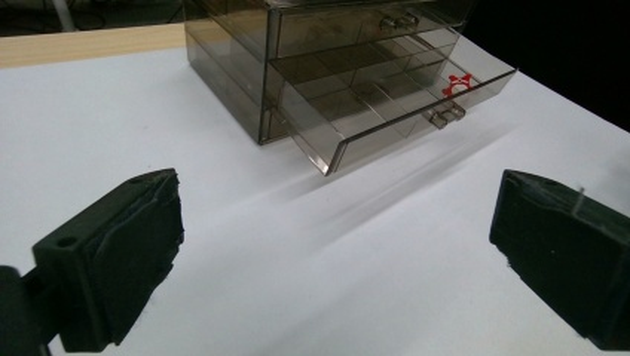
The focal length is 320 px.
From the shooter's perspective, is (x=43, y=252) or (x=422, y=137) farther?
(x=422, y=137)

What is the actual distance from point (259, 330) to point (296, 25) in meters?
0.176

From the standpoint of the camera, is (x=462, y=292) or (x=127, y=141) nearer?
(x=462, y=292)

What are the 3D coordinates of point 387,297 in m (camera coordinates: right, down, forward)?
(0.042, 0.070, 0.188)

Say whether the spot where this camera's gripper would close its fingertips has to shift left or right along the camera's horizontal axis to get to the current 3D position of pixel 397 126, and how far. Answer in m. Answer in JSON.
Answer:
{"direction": "right", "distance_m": 0.044}

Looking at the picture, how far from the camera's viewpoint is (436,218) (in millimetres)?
232

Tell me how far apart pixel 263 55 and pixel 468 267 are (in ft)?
0.621

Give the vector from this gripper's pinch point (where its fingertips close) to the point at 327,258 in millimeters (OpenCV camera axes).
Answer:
(-2, 48, 87)

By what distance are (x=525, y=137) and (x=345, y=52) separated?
0.730 ft

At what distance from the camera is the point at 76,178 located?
0.205 m

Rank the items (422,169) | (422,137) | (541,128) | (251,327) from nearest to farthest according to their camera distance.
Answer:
(251,327) < (422,169) < (422,137) < (541,128)

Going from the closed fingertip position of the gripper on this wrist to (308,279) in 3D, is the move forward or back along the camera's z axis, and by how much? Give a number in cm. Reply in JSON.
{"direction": "forward", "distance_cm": 7.6}

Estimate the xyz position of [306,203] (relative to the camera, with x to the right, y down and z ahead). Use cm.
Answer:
(-0.6, 1.8, 22.4)

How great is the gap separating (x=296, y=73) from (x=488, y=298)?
192 mm

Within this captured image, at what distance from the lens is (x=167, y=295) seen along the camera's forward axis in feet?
0.549

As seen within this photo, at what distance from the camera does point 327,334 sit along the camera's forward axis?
0.169 metres

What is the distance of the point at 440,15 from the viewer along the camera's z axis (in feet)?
0.934

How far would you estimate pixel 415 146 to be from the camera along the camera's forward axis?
28.5cm

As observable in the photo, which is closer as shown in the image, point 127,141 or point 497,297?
point 497,297

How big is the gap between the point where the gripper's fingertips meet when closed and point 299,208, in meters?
0.113

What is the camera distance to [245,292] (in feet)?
0.577

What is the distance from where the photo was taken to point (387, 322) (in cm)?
17.8

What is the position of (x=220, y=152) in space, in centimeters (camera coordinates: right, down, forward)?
(-7.1, -2.0, 24.3)

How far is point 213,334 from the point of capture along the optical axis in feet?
0.521

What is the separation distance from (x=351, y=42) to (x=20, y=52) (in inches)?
12.39

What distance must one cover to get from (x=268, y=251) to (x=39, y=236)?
125 millimetres

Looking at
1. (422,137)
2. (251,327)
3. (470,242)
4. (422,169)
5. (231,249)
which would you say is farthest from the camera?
(422,137)
